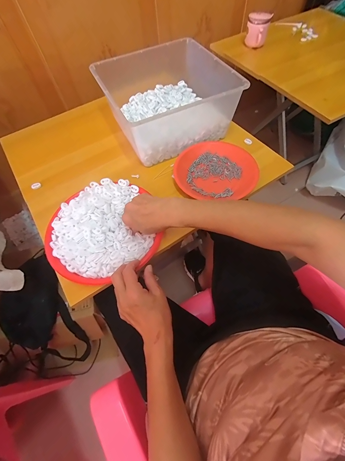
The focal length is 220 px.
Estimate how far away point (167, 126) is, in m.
0.54
